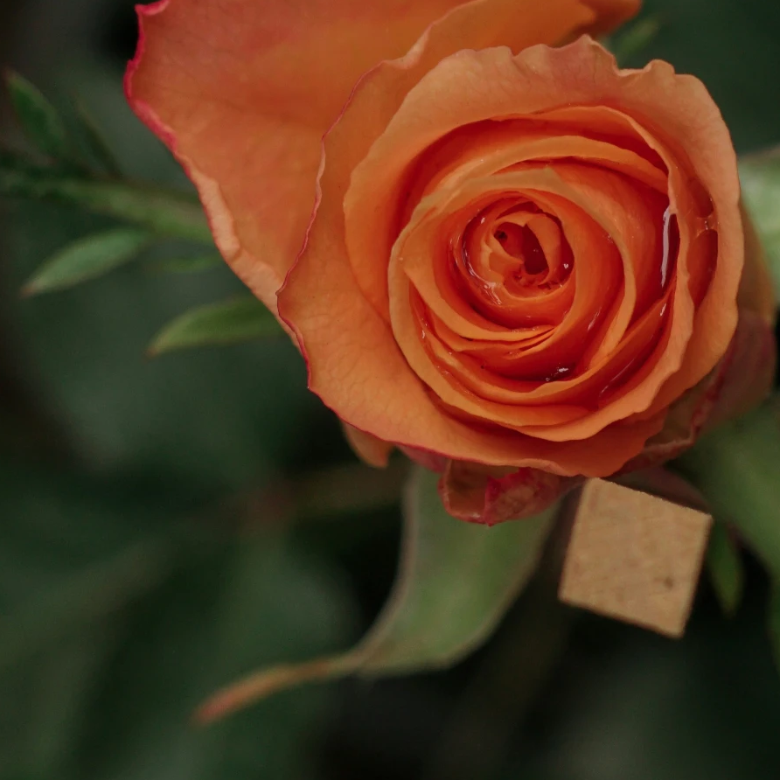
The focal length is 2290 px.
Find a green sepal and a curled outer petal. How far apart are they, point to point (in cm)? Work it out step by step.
Green sepal: pixel (423, 600), depth ≈ 23.9 cm
Curled outer petal: pixel (343, 25), depth ≈ 22.3 cm
Gap in the image plane ≈ 5.9 cm
Depth gap = 23.9 - 22.3 = 1.6 cm
Distance = √(gap in the image plane² + depth gap²) = √(5.9² + 1.6²) = 6.1 cm
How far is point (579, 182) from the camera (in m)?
0.216
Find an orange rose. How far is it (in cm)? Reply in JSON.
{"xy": [468, 186], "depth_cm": 21.3}
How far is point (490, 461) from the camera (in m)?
0.216
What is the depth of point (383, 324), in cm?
22.0
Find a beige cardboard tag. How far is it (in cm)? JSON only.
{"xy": [636, 555], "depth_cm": 22.4}
